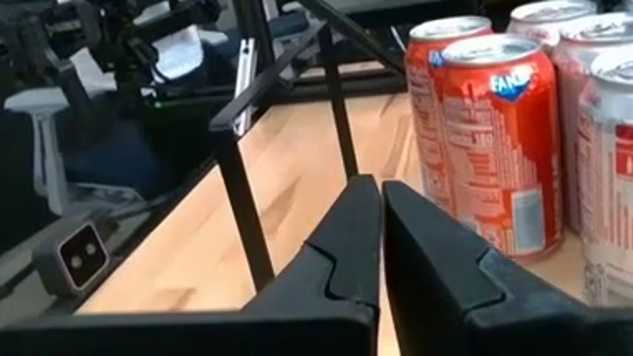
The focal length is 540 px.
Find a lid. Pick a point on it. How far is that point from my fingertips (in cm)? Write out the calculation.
Where the fingertips would meet: pixel (392, 197), depth ≈ 10.9 cm
Lid: pixel (497, 48), depth ≈ 29.2 cm
Forward = object depth - fingertip depth = 29.2 - 10.9 = 18.3 cm
Right of the fingertips ≈ 7.5 cm
Down from the fingertips ≈ -5.0 cm
Total distance = √(forward² + right² + down²) = √(18.3² + 7.5² + (-5.0)²) = 20.4 cm
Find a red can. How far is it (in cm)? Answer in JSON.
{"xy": [434, 33], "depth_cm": 35.0}
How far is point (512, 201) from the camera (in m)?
0.290
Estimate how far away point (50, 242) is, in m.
0.424
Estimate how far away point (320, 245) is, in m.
0.074
